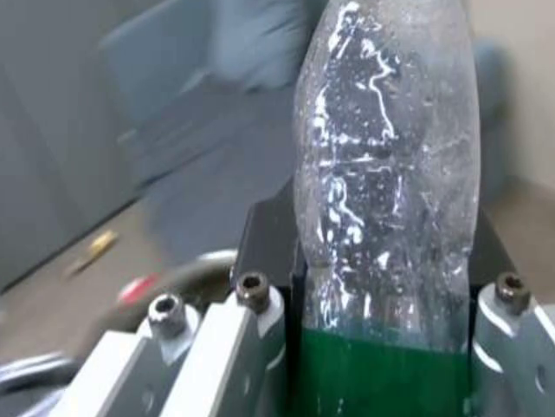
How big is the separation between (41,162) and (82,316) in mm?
537

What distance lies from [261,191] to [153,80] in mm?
1122

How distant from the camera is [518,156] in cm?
98.1

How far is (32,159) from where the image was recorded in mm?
1770

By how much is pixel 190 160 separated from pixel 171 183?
0.275 feet

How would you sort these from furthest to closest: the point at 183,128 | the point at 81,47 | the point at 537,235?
the point at 81,47, the point at 183,128, the point at 537,235

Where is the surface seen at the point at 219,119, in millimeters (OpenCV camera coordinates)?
(-174, -205, 1348)

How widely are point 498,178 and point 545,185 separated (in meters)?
0.107

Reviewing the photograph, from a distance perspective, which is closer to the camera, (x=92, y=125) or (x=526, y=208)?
(x=526, y=208)

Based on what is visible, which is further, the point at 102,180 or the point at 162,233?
the point at 102,180

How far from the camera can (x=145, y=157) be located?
1.406 metres

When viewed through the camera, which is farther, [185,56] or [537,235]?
[185,56]

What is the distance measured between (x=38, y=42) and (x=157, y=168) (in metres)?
0.776

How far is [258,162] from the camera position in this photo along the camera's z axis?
3.243ft

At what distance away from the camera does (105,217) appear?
193.5 centimetres

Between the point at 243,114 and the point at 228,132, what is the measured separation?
8.4 cm

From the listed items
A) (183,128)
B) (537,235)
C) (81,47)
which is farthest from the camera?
(81,47)

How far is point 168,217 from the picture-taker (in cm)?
99.6

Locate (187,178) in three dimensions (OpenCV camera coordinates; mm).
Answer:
(-222, -57, 1111)

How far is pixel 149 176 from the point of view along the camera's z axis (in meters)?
1.251

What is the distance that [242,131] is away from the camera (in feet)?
3.878

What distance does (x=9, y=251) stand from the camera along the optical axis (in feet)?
5.956

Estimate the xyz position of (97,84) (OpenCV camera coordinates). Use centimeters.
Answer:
(-71.3, -37.2, 180.5)
